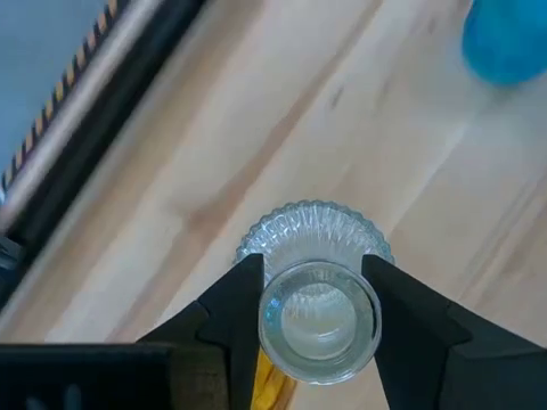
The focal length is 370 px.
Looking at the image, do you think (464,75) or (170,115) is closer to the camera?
(464,75)

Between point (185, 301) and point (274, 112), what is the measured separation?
13.7 centimetres

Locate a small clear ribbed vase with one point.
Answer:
(315, 240)

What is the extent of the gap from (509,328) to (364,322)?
182 mm

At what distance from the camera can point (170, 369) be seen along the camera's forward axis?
0.117 ft

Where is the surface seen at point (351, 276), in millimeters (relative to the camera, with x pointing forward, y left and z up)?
(88, -19, -17)

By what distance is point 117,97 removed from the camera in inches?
9.73

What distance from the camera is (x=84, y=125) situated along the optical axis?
24.8 centimetres

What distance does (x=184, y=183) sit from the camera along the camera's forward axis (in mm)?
247

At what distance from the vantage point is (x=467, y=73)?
0.22 metres

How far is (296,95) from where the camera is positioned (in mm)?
238

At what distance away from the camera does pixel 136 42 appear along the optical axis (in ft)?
0.80

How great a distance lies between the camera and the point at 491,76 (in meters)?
0.21

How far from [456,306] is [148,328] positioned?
22.3cm

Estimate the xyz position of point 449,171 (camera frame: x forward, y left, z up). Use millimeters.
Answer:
(223, -108, 21)

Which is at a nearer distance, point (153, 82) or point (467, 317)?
point (467, 317)

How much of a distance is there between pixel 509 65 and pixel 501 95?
0.03 metres

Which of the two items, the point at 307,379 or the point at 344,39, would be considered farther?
the point at 344,39
